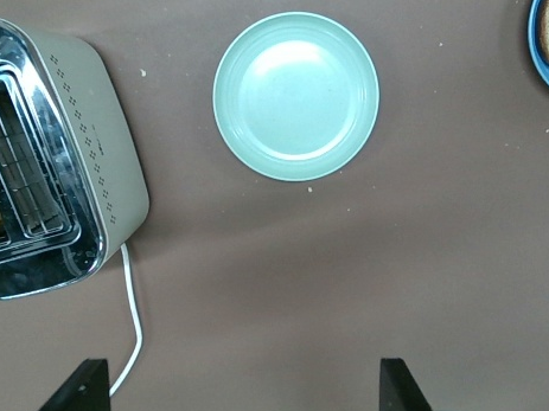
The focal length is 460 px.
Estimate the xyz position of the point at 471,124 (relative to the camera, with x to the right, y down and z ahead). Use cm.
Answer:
(25.0, -10.3, 57.9)

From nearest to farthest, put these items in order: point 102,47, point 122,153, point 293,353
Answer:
point 122,153 → point 102,47 → point 293,353

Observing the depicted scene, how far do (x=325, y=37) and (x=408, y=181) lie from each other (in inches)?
8.34

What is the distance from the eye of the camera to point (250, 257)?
0.62 m

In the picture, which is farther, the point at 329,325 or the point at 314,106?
the point at 329,325

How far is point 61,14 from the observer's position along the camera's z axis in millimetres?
544

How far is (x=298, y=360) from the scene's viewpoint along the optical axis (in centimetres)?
66.2

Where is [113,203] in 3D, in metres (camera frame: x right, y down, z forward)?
(-0.163, -0.003, 0.463)

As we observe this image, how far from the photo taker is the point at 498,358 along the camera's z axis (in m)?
0.66

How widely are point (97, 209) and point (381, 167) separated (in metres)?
0.35

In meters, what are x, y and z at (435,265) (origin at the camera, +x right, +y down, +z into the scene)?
(0.220, 0.082, 0.627)

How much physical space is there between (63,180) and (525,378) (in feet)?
2.21

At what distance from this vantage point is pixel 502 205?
60.6cm

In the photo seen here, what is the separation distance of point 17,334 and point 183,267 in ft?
0.86

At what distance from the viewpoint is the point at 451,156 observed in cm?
58.9

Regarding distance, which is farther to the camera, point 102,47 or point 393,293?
point 393,293

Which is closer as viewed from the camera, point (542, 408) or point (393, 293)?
point (393, 293)

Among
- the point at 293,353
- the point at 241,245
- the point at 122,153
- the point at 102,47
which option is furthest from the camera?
the point at 293,353

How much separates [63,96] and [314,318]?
0.43m

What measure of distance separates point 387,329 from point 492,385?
18.5 cm

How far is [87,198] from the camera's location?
417mm

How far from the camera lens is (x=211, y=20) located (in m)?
0.55

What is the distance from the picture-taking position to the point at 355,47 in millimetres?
535
